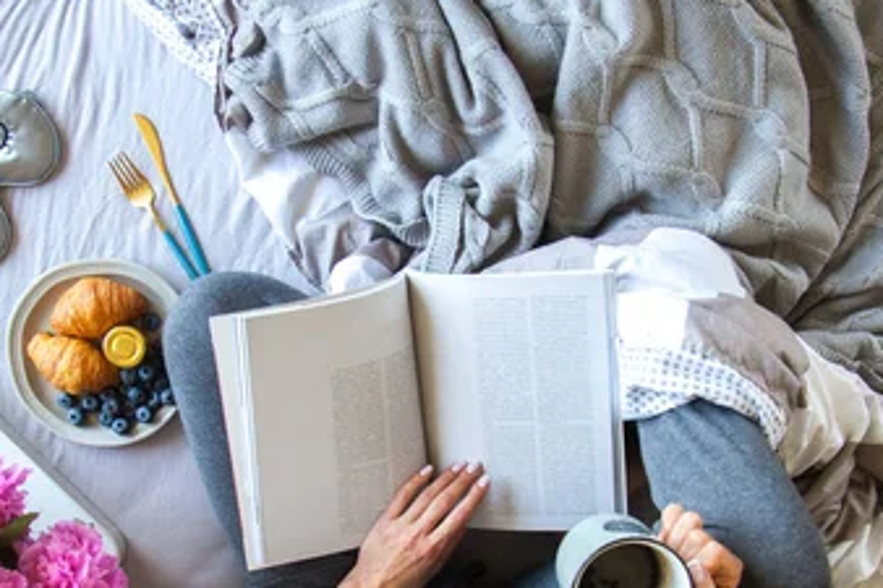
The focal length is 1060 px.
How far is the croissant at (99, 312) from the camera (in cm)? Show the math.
Opposite edges: (52, 333), (139, 290)
Physical span ≈ 9.6 cm
Apparent span = √((139 - 52)² + (333 - 290)²) = 97 px
Depth = focal length · physical span / apparent span = 1060 · 9.6 / 97 = 104.9 cm
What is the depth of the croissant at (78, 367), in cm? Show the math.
Opposite edges: (26, 355), (118, 374)
Physical span ≈ 9.3 cm
Apparent span = √((118 - 26)² + (374 - 355)²) = 94 px
Depth = focal length · physical span / apparent span = 1060 · 9.3 / 94 = 104.9 cm
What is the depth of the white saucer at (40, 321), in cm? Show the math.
Opposite edges: (97, 260), (97, 448)
Physical span ≈ 19.5 cm
Apparent span = 448 - 260 = 188 px
Depth = focal length · physical span / apparent span = 1060 · 19.5 / 188 = 109.9 cm
